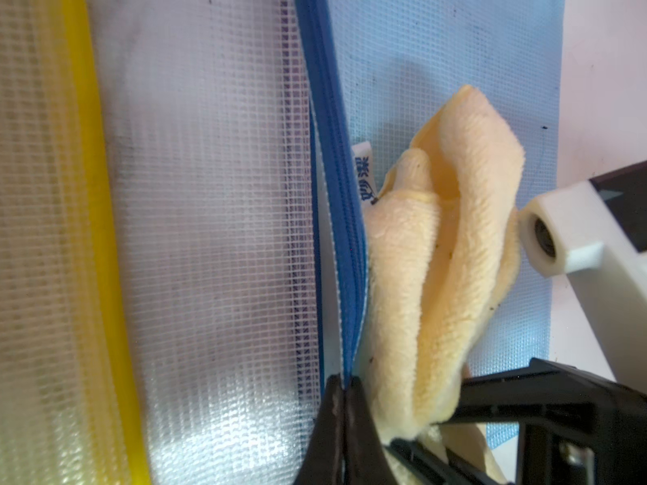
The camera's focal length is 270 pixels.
How far is the crumpled yellow terry cloth located at <455, 251> located from the spot at pixel <210, 142>?
=> ~0.092m
What distance is the spot at pixel <17, 441> from the camera at?
=> ~0.086m
Which is closest to the camera between the spot at pixel <161, 117> and the spot at pixel <345, 452>?
=> The spot at pixel <345, 452>
depth of the crumpled yellow terry cloth located at <455, 251>
=> ~0.087m
Is distance camera to the spot at pixel <132, 420> smaller than 0.2m?
=> Yes
What's the camera's distance to the spot at pixel <424, 361>?
=> ~0.086m
How far back from the lens is the spot at pixel <210, 142>?
=> ~0.100m
How far from the spot at pixel <345, 452> is the spot at pixel <161, 117>?
=> ~0.111m
